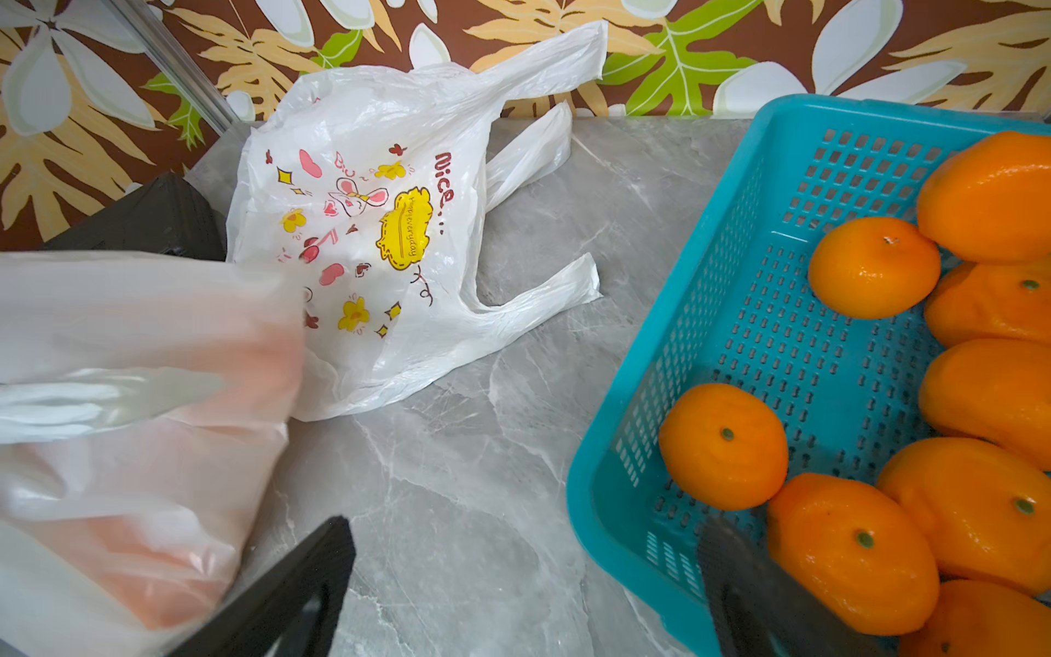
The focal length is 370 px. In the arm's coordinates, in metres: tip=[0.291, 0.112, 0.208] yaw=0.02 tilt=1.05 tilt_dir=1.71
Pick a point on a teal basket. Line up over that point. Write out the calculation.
Teal basket: at (833, 160)
Going straight down, the gripper lands at: (580, 566)
Offset right in the picture: about 0.226 m
Offset up in the picture: about 0.257 m
Picture right, in the arm's axes = (cos(yaw), sin(yaw)) = (cos(0.02), sin(0.02)) = (1.000, 0.020)
Picture up, in the arm's axes = (-sin(yaw), cos(yaw)) = (-0.020, 1.000)
Move = offset right * picture right + offset up * picture up = 0.226 * (1.000, 0.020) + 0.257 * (-0.020, 1.000) = (0.221, 0.262) m
Target = tip + move = (0.291, 0.112) + (0.221, 0.262) = (0.512, 0.374) m
Length of the move = sqrt(0.221^2 + 0.262^2) = 0.343 m
Lined up before moving (within 0.02 m)? 0.343 >= 0.02, so no
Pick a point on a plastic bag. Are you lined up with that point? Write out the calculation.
Plastic bag: at (363, 203)
Going straight down, the gripper lands at: (580, 566)
Offset right in the picture: about -0.226 m
Offset up in the picture: about 0.342 m
Picture right, in the arm's axes = (cos(yaw), sin(yaw)) = (cos(0.02), sin(0.02)) = (1.000, 0.020)
Picture up, in the arm's axes = (-sin(yaw), cos(yaw)) = (-0.020, 1.000)
Move = offset right * picture right + offset up * picture up = -0.226 * (1.000, 0.020) + 0.342 * (-0.020, 1.000) = (-0.233, 0.337) m
Target = tip + move = (0.291, 0.112) + (-0.233, 0.337) = (0.058, 0.449) m
Length of the move = sqrt((-0.233)^2 + 0.337^2) = 0.410 m
Lined up (within 0.02 m)? 0.410 >= 0.02, so no
